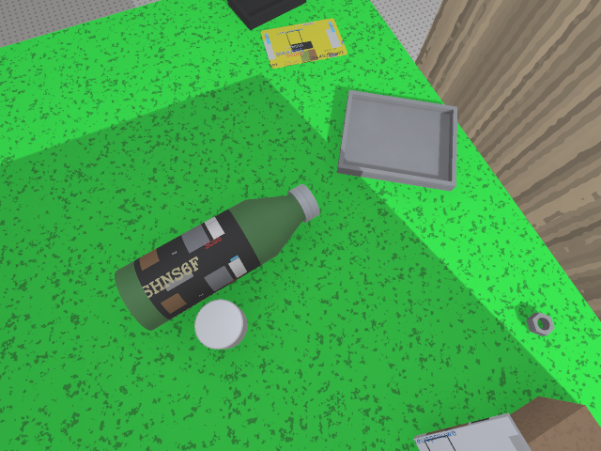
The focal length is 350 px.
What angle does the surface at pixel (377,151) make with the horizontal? 0 degrees
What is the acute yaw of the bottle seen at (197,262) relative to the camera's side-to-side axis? 32 degrees
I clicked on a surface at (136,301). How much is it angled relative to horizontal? 21 degrees
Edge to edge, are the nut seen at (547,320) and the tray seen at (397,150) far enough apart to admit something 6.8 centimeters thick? yep
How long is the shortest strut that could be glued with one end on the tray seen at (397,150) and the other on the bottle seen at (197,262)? 4.5 centimeters
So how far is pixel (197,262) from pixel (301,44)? 27.4 centimeters
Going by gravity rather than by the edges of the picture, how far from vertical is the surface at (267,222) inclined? 64 degrees
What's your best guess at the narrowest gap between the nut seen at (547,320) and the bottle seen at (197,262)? 19.6 centimeters
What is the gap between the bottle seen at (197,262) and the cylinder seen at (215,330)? 0.5 centimeters
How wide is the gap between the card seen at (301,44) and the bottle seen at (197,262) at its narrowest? 15.5 centimeters
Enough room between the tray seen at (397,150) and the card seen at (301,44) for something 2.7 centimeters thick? yep
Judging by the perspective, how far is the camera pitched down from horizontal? 71 degrees
